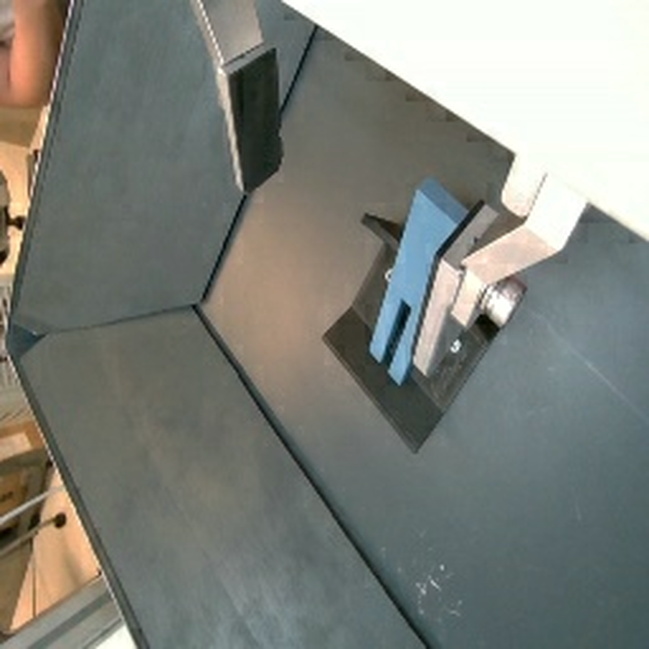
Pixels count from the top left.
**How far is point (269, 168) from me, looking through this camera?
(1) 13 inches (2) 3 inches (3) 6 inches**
3

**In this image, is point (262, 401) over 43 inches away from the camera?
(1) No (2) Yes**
1

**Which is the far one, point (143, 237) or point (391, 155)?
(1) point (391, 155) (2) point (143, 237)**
2

